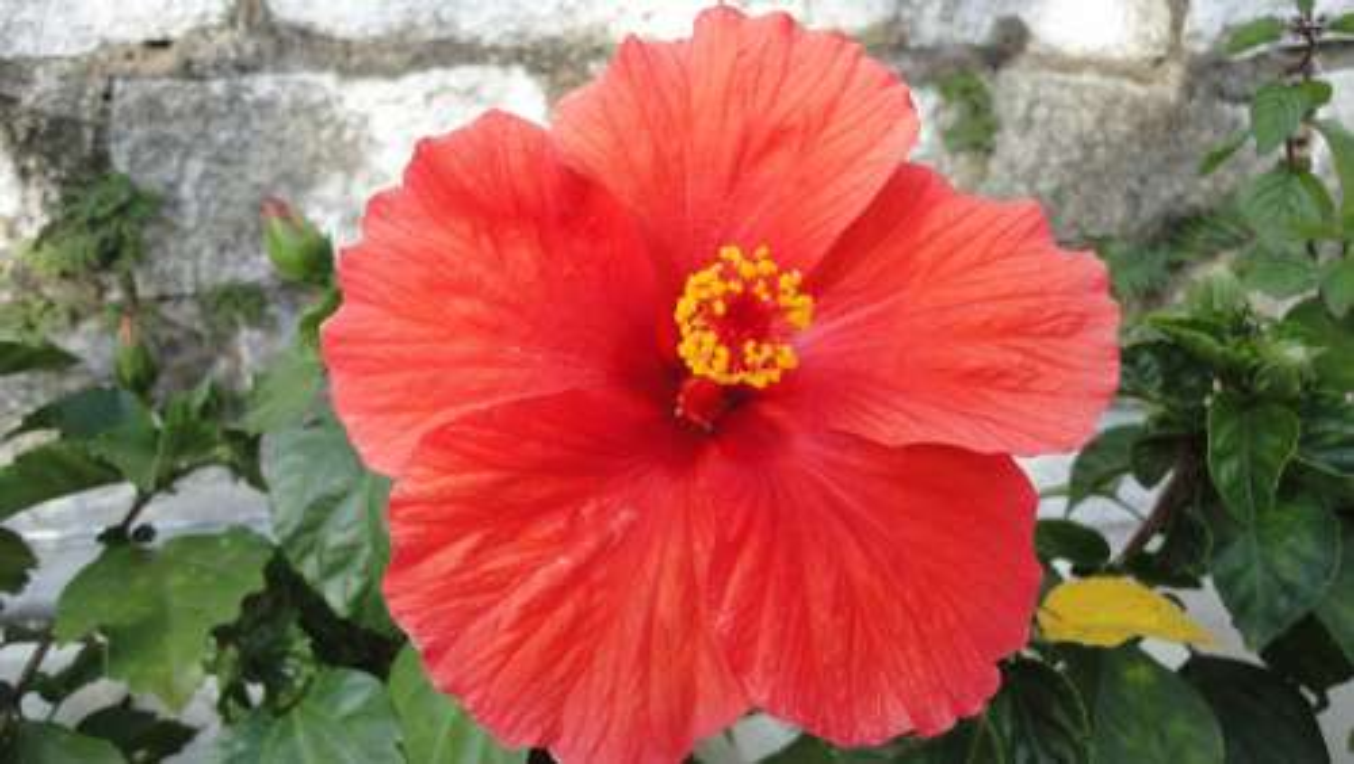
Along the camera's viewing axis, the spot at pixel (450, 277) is 384mm out.
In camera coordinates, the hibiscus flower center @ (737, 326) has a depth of 397mm.
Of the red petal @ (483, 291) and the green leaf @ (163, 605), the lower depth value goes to the red petal.
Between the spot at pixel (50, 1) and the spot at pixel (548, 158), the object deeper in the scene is the spot at pixel (50, 1).
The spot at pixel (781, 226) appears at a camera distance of 403mm.
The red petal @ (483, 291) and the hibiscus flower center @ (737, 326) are 50mm apart.
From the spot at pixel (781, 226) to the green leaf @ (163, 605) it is 174mm.
